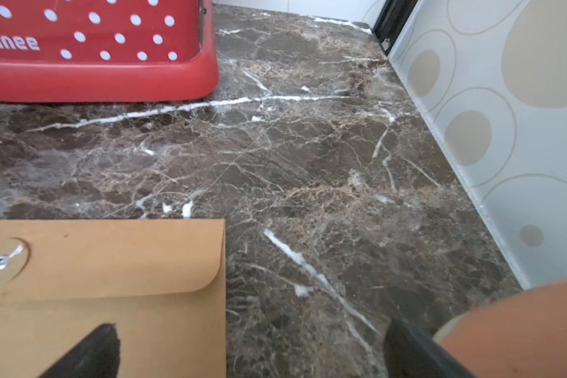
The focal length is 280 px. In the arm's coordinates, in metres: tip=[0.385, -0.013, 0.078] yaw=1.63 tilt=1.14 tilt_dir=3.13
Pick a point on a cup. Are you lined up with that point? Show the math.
Cup: at (545, 339)
Spot straight below the gripper: (236, 361)
Offset right in the image ≈ 0.093 m
Offset up in the image ≈ -0.002 m
Image right, in the arm's axes = (cos(yaw), sin(yaw)) = (cos(1.63), sin(1.63)) = (-0.059, 0.998)
Image up, in the arm's axes = (-sin(yaw), cos(yaw)) = (-0.998, -0.059)
Move = offset right · image right + offset up · image up = 0.093 · (-0.059, 0.998) + (-0.002) · (-0.998, -0.059) = (-0.003, 0.093) m
Goal = tip + move = (0.385, -0.013) + (-0.003, 0.093) = (0.382, 0.080) m
Distance to move = √((-0.003)² + 0.093²) = 0.093 m
Lined up (within 0.02 m)? 0.093 ≥ 0.02, so no
